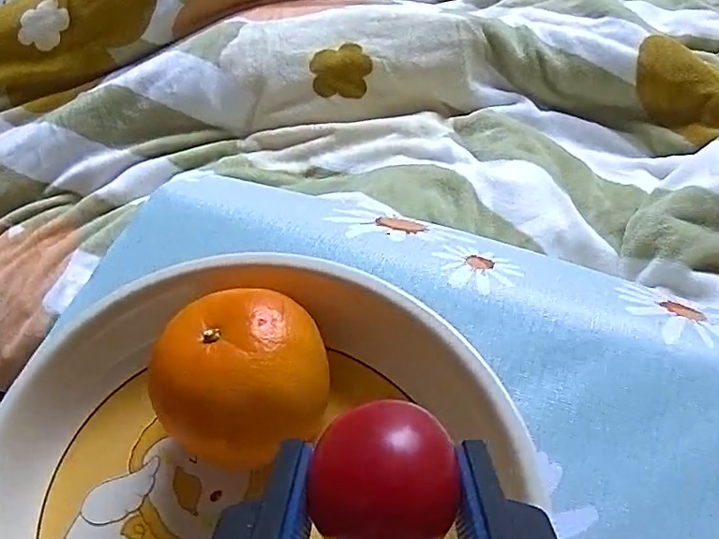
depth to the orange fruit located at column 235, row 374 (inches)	6.2
